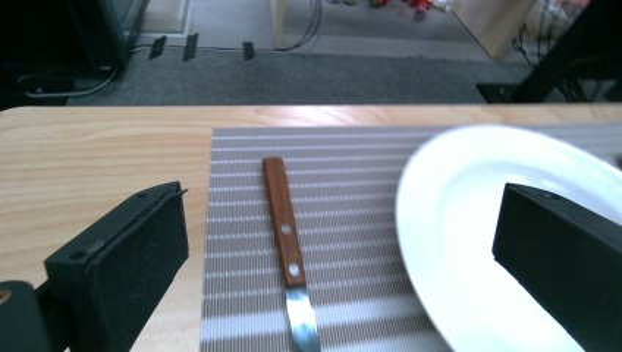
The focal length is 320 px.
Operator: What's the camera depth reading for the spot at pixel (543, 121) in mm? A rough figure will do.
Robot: 334mm
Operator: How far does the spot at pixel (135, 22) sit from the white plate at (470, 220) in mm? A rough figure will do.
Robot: 1655mm
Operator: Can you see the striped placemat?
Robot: yes
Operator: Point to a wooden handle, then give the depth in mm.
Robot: (283, 226), 212mm
